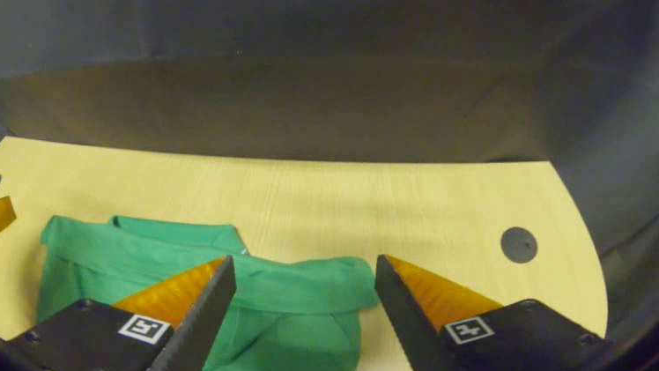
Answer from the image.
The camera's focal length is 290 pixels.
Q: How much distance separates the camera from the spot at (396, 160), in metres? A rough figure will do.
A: ~0.35 metres
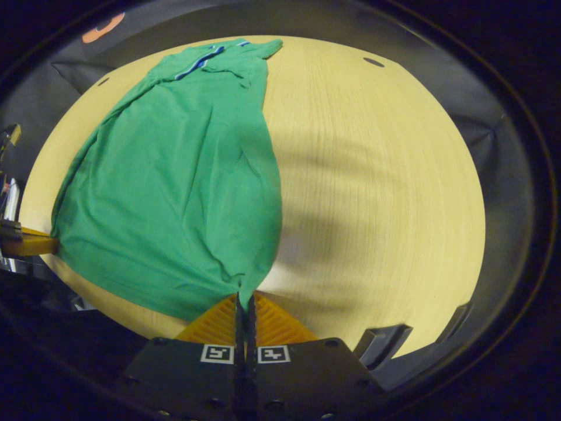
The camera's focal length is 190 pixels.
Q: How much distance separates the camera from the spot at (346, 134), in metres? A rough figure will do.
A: ~0.17 metres
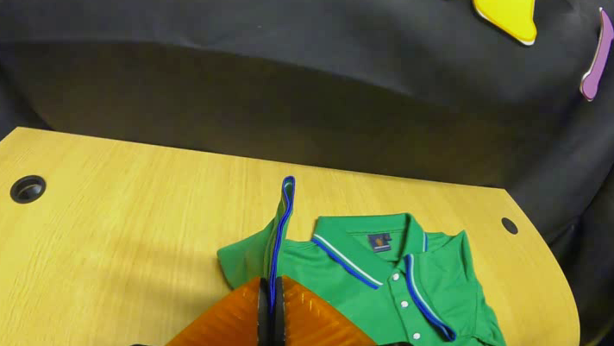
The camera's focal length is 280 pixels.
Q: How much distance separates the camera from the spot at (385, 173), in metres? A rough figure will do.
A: ~0.47 metres
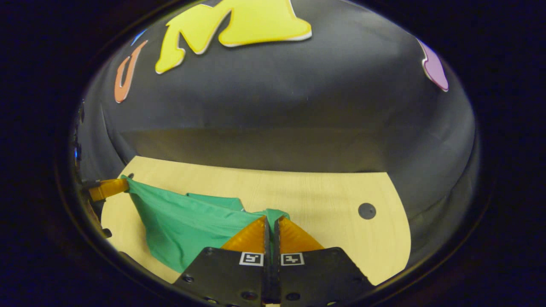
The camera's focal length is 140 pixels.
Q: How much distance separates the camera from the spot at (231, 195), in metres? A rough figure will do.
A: ~0.32 metres
